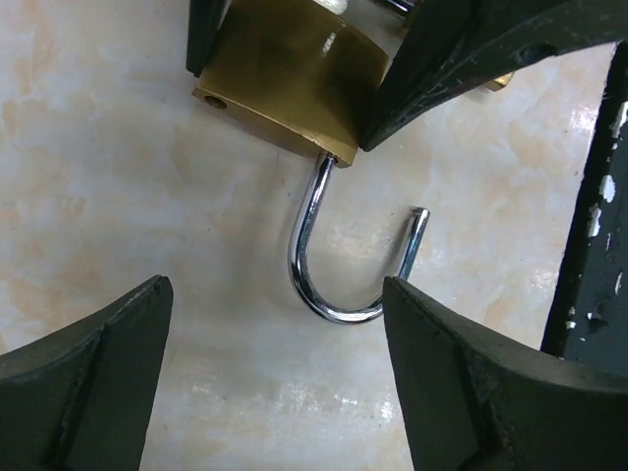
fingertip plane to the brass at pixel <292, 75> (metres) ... 0.060
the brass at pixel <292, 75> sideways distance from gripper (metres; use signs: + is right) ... +0.005
